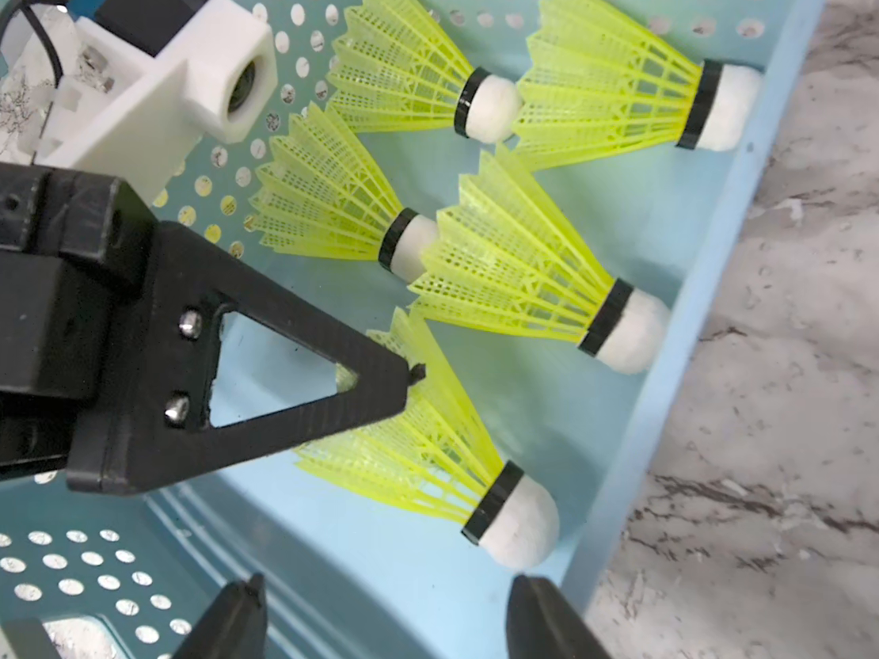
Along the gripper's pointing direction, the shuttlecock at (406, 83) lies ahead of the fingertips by 17.9 cm.
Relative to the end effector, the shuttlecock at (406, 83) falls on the right.
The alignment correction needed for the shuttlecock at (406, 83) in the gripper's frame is 1.3 cm right and 6.8 cm up.
